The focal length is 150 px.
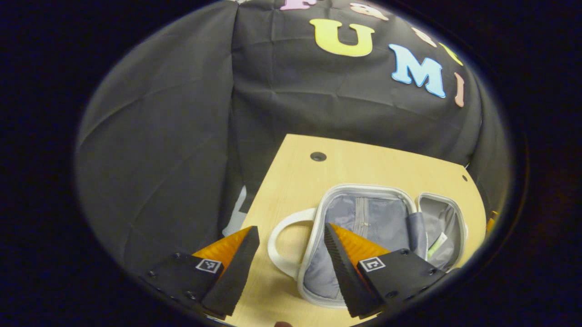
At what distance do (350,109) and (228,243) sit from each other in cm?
79.7

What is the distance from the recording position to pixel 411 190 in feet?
1.226

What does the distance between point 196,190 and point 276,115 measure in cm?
65.0

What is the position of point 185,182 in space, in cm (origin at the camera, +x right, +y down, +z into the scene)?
(-47.9, 7.9, 53.6)

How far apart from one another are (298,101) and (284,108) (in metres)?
0.095

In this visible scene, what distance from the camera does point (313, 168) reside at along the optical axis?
1.570ft

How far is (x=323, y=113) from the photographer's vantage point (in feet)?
2.383

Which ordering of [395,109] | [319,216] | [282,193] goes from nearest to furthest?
1. [319,216]
2. [282,193]
3. [395,109]

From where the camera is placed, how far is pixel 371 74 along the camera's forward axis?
492 mm

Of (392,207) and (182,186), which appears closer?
(392,207)

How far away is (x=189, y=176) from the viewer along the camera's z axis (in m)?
0.563

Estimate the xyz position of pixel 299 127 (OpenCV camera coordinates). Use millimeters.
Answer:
(54, -265, 825)

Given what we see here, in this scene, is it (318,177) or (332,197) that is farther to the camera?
(318,177)

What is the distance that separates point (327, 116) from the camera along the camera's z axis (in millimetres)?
731

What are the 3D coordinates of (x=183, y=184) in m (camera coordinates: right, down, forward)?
(-0.480, 0.085, 0.522)

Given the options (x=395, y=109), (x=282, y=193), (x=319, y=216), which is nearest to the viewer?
(x=319, y=216)

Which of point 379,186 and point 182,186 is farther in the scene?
point 182,186

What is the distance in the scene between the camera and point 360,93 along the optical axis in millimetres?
591

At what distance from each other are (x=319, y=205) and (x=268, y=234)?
0.447ft

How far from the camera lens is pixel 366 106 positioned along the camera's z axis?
0.629 meters

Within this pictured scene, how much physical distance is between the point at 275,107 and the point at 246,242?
0.817 metres

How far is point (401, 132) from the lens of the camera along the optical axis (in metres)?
0.644

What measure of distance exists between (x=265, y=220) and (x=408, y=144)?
0.914m
